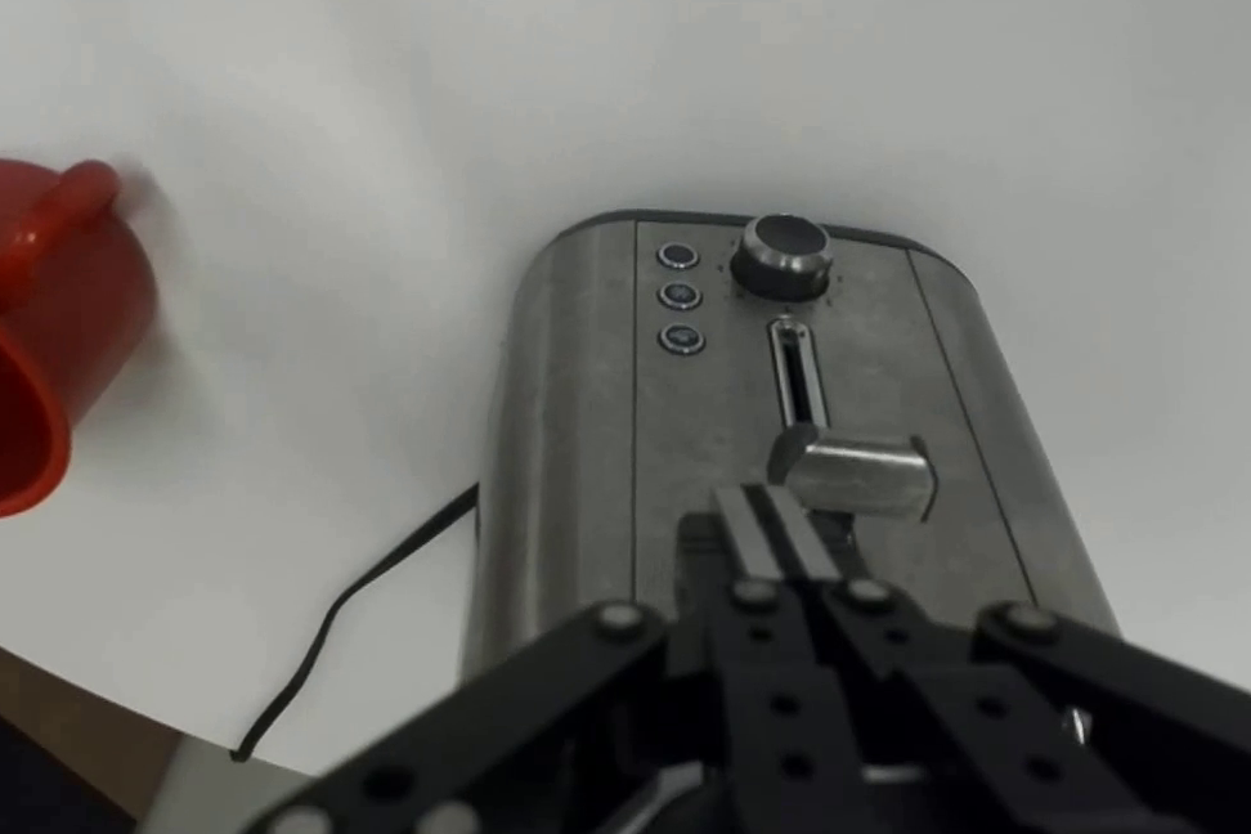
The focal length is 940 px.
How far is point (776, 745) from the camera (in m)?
0.09
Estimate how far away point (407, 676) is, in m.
0.47
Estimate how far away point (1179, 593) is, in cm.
40.3
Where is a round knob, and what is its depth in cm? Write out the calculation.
Location: (784, 254)
Opposite edges: (737, 249), (830, 266)
Apparent size = √((830 - 737)² + (266 - 249)²) = 95 px
Physical size ≈ 2.5 cm
Distance from the camera = focal length · physical size / apparent size = 940 · 2.5 / 95 = 24.7 cm
